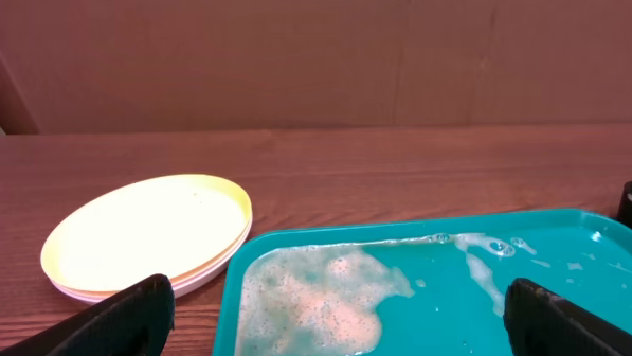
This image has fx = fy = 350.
Operator: fingertips to the pale yellow plate at pixel x=161, y=225, forward component along the gripper's axis only? Round it.
Robot: 24 cm
Operator: how much further does the gripper need to advance to be level with the tray at pixel x=596, y=264
Round it.
Robot: 19 cm
Operator: My fingers vs the tray at pixel x=596, y=264: how far apart, left to right? Round it.
Robot: Right 25 cm
